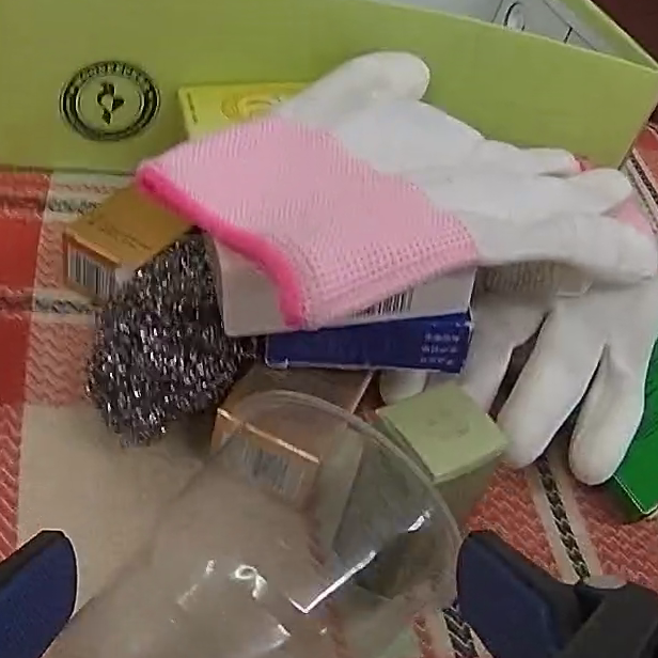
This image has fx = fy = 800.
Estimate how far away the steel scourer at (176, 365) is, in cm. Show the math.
Physical span ≈ 4.2 cm
Edge pixels: (125, 280), (205, 413)
Apparent span = √((205 - 125)² + (413 - 280)²) = 155 px
Distance = focal length × physical span / apparent span = 800 × 4.2 / 155 = 21.7 cm
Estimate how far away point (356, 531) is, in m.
0.155
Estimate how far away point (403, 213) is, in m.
0.190
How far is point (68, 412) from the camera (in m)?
0.220
